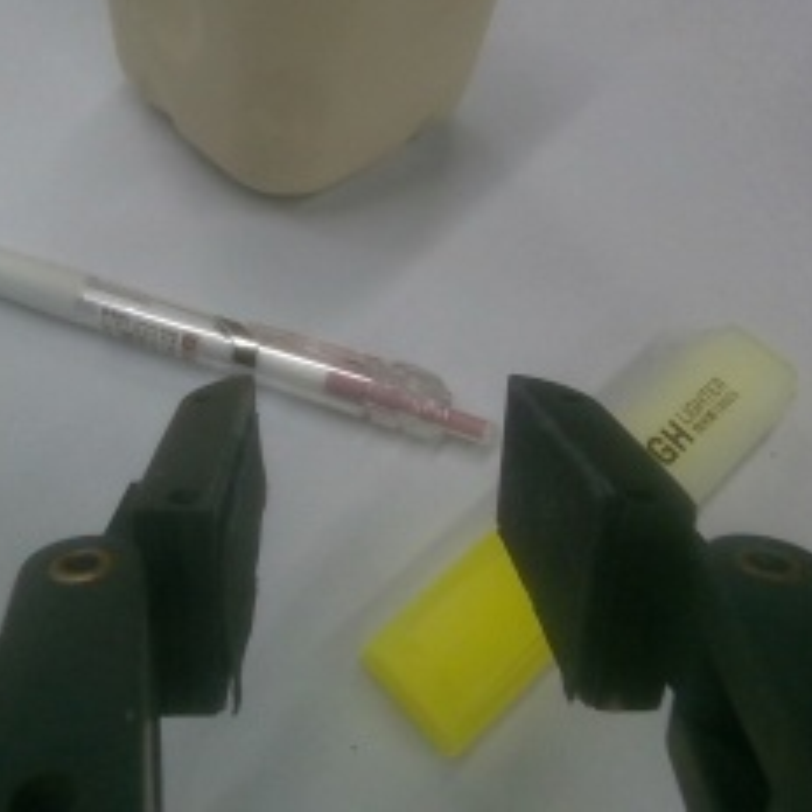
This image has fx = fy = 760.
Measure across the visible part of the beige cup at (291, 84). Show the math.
Actual span ≈ 8.9 cm
Opposite edges: (134, 84), (463, 84)
Span in pixels = 463 - 134 = 329 px
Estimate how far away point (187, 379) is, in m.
0.172
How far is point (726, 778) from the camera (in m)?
0.062
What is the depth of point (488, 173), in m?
0.219
